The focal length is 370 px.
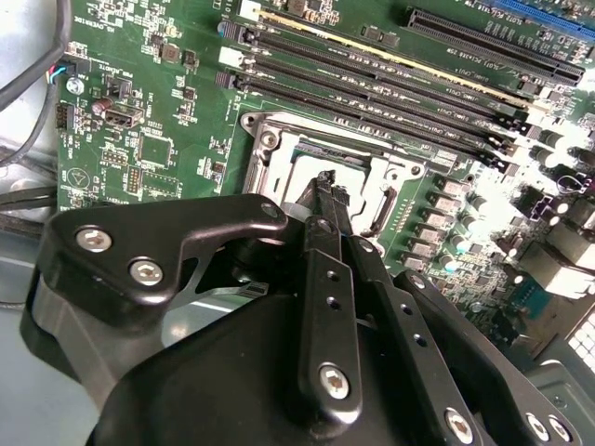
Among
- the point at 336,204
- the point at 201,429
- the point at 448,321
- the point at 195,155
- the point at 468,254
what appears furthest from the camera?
the point at 468,254

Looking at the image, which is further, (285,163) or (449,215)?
(449,215)

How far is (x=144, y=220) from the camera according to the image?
0.276ft

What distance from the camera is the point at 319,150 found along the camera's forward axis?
19.5 cm

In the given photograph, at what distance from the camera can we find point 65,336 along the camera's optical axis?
0.236ft

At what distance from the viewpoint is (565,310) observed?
0.218 m

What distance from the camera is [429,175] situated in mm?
205

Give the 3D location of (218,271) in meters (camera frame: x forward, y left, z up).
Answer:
(0.109, 0.023, -0.015)

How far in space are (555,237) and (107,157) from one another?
0.857 feet

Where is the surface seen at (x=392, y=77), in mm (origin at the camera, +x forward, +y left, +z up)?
(178, -47, 70)

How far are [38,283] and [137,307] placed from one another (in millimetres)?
25

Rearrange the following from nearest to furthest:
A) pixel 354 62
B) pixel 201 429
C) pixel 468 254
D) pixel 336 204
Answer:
pixel 201 429 < pixel 336 204 < pixel 354 62 < pixel 468 254

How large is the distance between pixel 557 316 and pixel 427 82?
16.4cm

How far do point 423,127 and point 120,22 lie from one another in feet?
0.511

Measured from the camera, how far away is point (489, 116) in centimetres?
18.7

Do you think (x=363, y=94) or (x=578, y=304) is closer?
(x=363, y=94)

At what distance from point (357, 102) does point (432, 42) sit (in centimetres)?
4.4

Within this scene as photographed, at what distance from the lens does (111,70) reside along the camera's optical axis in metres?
0.178

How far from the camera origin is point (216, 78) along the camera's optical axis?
0.163m

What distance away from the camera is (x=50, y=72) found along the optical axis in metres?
0.160

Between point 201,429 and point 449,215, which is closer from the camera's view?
point 201,429

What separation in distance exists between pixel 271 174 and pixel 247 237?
0.095 metres

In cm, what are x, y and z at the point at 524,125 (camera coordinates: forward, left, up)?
(17.7, -11.1, 4.6)
